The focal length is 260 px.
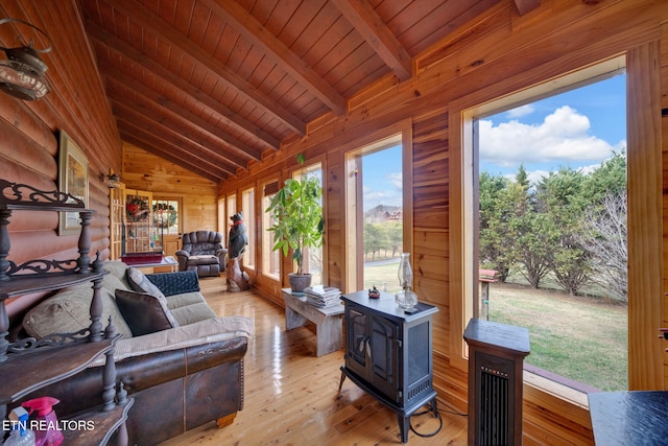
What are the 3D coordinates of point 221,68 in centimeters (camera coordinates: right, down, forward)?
(-119, -163, 275)

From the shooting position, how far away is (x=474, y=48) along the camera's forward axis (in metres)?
1.73

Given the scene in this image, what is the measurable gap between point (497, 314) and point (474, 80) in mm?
1599

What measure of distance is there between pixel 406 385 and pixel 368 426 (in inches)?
16.0

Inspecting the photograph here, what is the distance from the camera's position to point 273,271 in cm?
502

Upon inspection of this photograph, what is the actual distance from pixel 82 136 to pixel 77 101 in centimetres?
38

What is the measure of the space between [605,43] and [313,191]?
2.52m

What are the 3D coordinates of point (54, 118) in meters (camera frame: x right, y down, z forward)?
(-1.98, -0.74, 1.85)

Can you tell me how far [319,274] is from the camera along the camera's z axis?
12.0 feet

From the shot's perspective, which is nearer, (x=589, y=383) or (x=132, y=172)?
(x=589, y=383)

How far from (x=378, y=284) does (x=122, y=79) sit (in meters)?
4.40

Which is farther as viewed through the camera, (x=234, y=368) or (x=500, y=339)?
(x=234, y=368)

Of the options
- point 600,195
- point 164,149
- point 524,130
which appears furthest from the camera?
point 164,149

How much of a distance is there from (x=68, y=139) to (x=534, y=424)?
3.73 m

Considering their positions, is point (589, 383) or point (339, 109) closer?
point (589, 383)

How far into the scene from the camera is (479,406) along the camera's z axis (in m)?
1.35

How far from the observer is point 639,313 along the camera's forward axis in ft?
3.88

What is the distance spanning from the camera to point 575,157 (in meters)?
1.43

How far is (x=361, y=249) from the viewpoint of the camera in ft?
9.68

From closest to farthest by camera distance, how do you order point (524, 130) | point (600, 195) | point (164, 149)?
point (600, 195) → point (524, 130) → point (164, 149)

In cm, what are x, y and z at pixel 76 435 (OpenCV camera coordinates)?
(-105, 86, 106)

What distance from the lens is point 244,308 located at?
414cm

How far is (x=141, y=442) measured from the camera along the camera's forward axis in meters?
1.39
